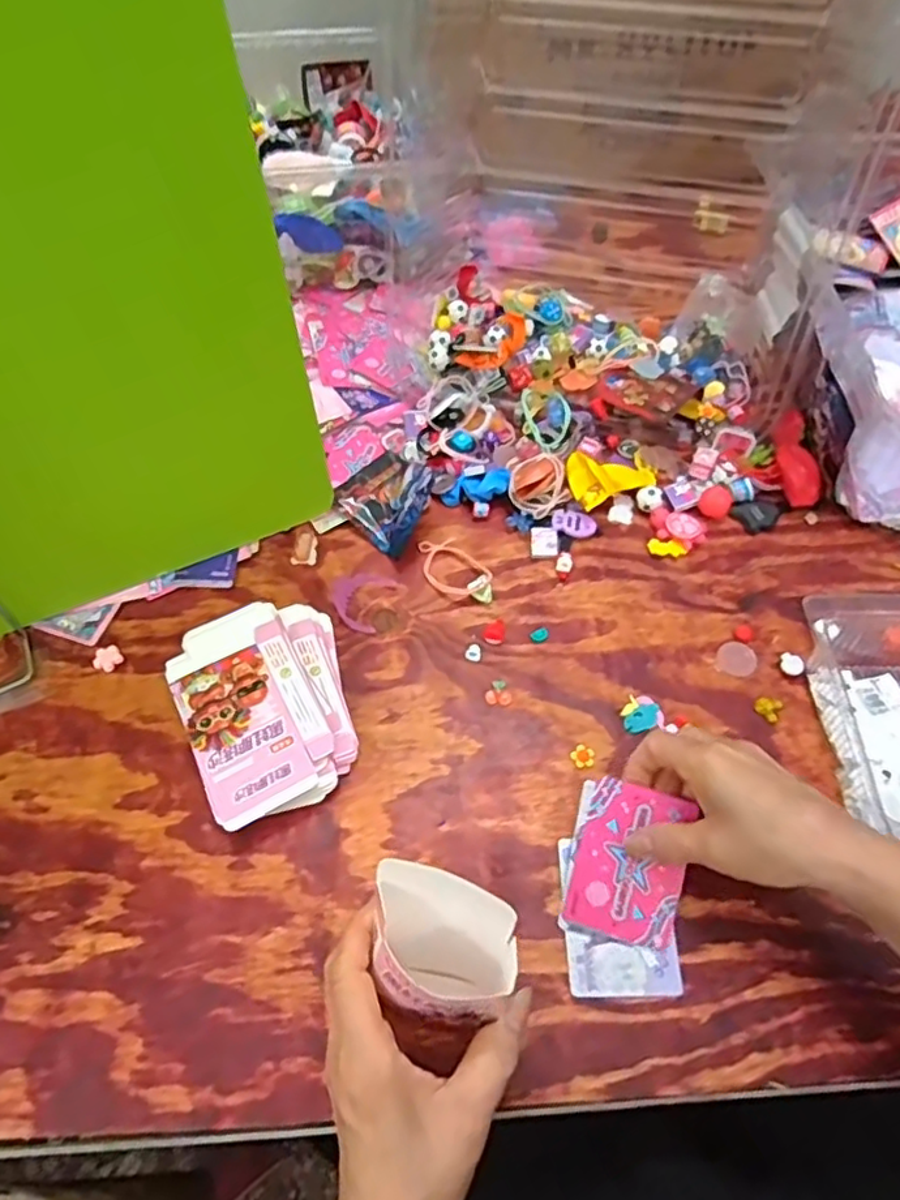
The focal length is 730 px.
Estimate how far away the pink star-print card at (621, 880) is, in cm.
43.7
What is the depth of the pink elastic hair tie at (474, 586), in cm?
58.3
